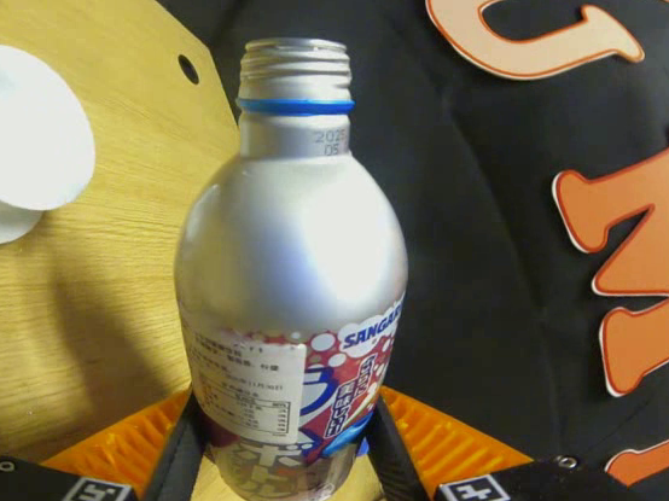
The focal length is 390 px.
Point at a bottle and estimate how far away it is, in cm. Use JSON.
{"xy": [292, 252], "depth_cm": 7.6}
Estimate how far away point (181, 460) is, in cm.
9.3
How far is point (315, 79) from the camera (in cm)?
7.8
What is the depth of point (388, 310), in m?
0.09
